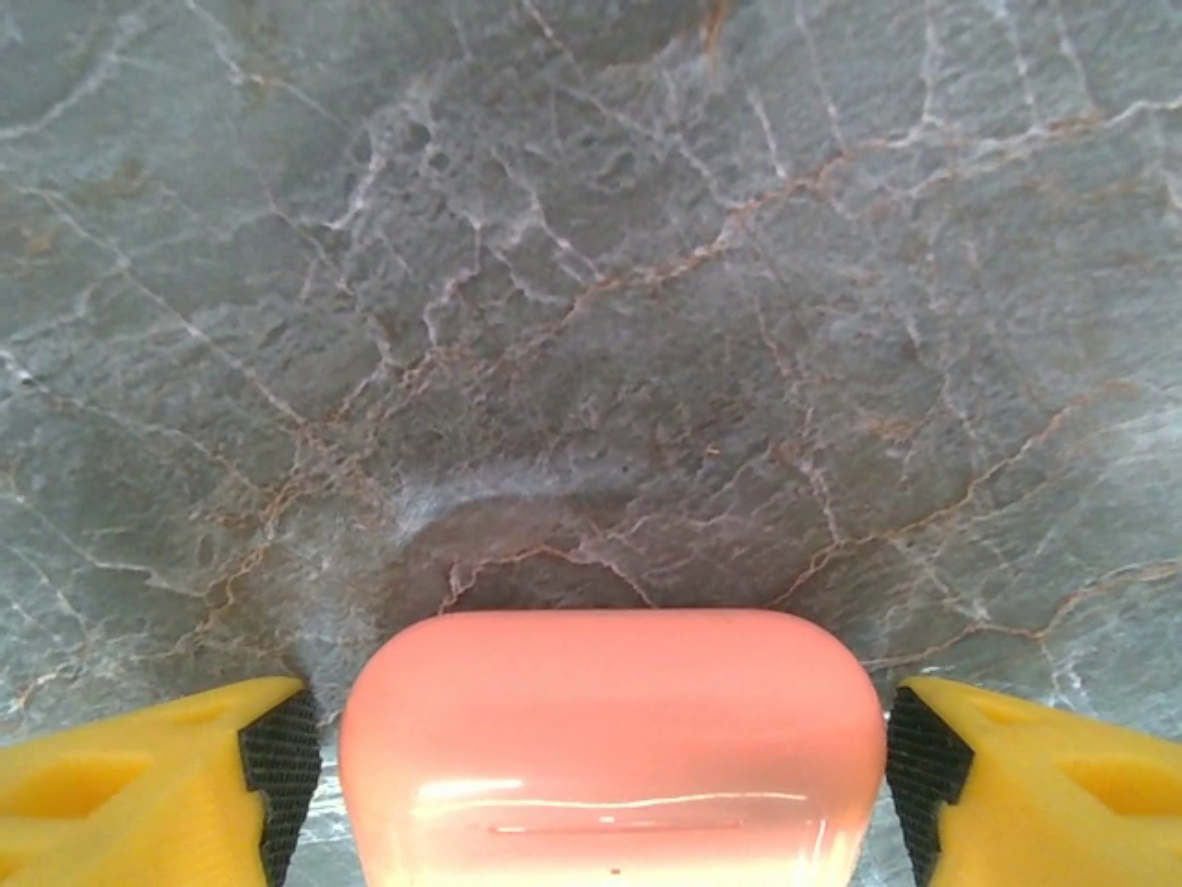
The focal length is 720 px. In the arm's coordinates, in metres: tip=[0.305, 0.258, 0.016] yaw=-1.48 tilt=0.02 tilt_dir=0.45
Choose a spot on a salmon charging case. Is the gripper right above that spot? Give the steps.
Salmon charging case: pixel (612, 740)
Going straight down, the gripper lands at: (601, 709)
Gap right in the picture: about 0.001 m
Gap up in the picture: about 0.015 m (measured in the arm's xy plane; from this camera angle, the point appears below the landing spot)
Picture right, in the arm's axes = (cos(yaw), sin(yaw)) = (cos(-1.48), sin(-1.48)) = (0.091, -0.996)
Picture up, in the arm's axes = (-sin(yaw), cos(yaw)) = (0.996, 0.091)
Move = gap right * picture right + gap up * picture up = 0.001 * (0.091, -0.996) + 0.015 * (0.996, 0.091) = (0.015, 0.000) m
New position = tip + move = (0.305, 0.258) + (0.015, 0.000) = (0.320, 0.258) m
Length of the move = sqrt(0.015^2 + 0.000^2) = 0.015 m
Lined up (within 0.02 m)? 0.015 < 0.02, so yes
